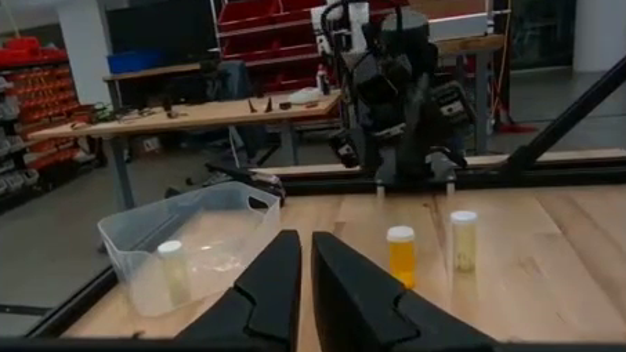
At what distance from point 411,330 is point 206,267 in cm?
45.7

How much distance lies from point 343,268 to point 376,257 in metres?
0.48

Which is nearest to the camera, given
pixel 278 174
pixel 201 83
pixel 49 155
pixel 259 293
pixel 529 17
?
pixel 259 293

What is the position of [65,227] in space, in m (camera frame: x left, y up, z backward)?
(1.557, -0.323, -2.675)

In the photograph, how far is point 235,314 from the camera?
65 millimetres

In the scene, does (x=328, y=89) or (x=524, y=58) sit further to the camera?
(x=524, y=58)

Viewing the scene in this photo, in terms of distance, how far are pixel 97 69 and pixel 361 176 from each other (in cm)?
437.3

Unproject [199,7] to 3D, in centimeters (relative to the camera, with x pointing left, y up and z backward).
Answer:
(90.2, 133.7, -348.0)

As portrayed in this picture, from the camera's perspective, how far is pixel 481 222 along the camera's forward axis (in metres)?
0.62

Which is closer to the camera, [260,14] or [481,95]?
[481,95]

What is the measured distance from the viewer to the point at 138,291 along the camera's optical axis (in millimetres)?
465

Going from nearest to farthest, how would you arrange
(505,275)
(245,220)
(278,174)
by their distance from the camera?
1. (505,275)
2. (245,220)
3. (278,174)

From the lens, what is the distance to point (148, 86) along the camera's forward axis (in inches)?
135.96

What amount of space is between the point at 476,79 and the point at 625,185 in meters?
1.63

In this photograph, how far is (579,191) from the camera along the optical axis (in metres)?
0.69

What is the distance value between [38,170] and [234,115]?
6.682ft

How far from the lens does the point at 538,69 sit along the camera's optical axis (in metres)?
5.41

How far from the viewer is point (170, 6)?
347.0 centimetres

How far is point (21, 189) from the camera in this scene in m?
3.01

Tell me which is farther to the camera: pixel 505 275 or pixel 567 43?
pixel 567 43

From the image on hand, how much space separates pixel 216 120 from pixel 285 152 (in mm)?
587

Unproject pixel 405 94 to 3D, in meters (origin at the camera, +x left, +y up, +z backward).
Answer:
(-0.116, 0.103, -0.580)

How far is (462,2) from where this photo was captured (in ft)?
8.09
